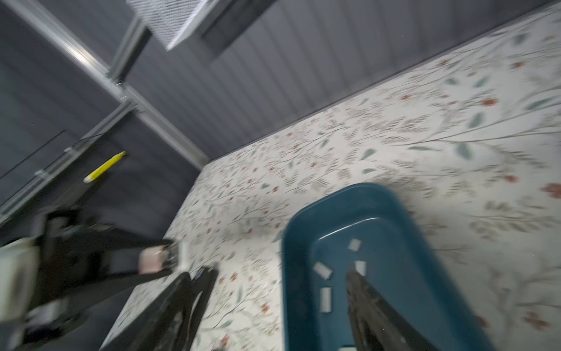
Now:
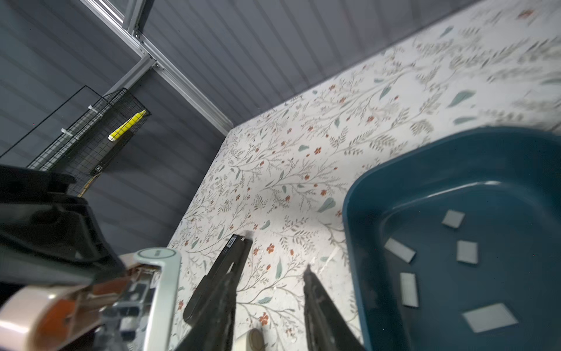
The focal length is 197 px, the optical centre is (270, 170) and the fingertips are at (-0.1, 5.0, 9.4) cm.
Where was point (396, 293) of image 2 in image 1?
[317, 304]
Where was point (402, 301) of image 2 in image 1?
[320, 309]
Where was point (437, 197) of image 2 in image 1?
[347, 229]
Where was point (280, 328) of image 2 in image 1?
[237, 346]
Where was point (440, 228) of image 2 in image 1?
[347, 251]
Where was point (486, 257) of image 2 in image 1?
[370, 271]
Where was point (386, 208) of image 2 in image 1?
[316, 238]
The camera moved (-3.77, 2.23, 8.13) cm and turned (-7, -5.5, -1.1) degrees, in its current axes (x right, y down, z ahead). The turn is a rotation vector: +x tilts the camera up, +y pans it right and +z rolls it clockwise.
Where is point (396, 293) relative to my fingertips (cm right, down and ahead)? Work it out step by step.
Match in image 1: (317, 304)
Lens distortion: small
Without the rotation = (317, 304) rotated by (7, 5.5, 1.1) degrees = (331, 275)
Disparity in x = 331 - 396 = -65 px
Pixels from centre = 331 - 270 = 61 px
Depth = (focal length * move right - pixels from centre * move ahead) / disparity = (197 * (-3.77) - 61 * 8.13) / (-65) = (-742.69 - 495.93) / (-65) = -1238.62 / (-65) = 19.1 cm
Right of the camera ~ 12.3 cm
Down from the camera ~ 11.2 cm
From the fingertips = (right, down, depth) - fingertips = (12.3, 11.2, 19.1) - (-0.1, 5.0, 9.4) = (12.4, 6.2, 9.7) cm
Would the fingertips close on that exact spot? no
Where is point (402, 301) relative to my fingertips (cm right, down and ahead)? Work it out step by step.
Match in image 1: (320, 309)
Lens distortion: small
Without the rotation = (320, 309) rotated by (7, 5.5, 1.1) degrees = (334, 280)
Disparity in x = 334 - 402 = -68 px
Pixels from centre = 334 - 270 = 64 px
Depth = (focal length * move right - pixels from centre * move ahead) / disparity = (197 * (-3.77) - 64 * 8.13) / (-68) = (-742.69 - 520.32) / (-68) = -1263.01 / (-68) = 18.6 cm
Right of the camera ~ 12.6 cm
Down from the camera ~ 11.6 cm
From the fingertips = (right, down, depth) - fingertips = (12.6, 11.6, 18.6) - (-0.1, 5.0, 9.4) = (12.7, 6.6, 9.2) cm
Would the fingertips close on that exact spot? no
